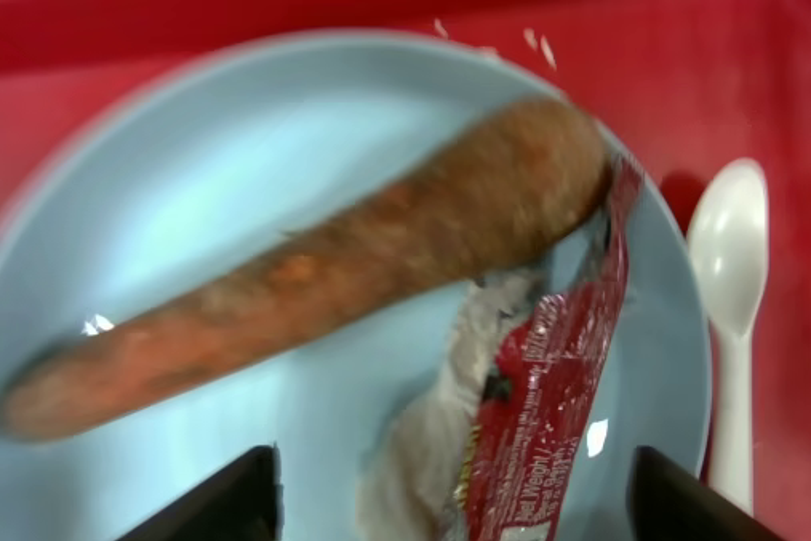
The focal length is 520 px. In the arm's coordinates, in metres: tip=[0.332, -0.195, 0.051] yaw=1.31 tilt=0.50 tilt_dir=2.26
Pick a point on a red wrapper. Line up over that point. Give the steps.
Red wrapper: pixel (546, 418)
Spot straight below the gripper: (397, 397)
Offset right in the image ≈ 0.026 m
Offset up in the image ≈ 0.004 m
Image right, in the arm's axes = (cos(yaw), sin(yaw)) = (cos(1.31), sin(1.31)) = (0.258, 0.966)
Image up, in the arm's axes = (-sin(yaw), cos(yaw)) = (-0.966, 0.258)
Move = offset right × image right + offset up × image up = 0.026 × (0.258, 0.966) + 0.004 × (-0.966, 0.258) = (0.003, 0.026) m
Target = tip + move = (0.332, -0.195) + (0.003, 0.026) = (0.335, -0.169) m
Distance to move = √(0.003² + 0.026²) = 0.026 m
Already lined up (within 0.02 m)? 0.026 ≥ 0.02, so no
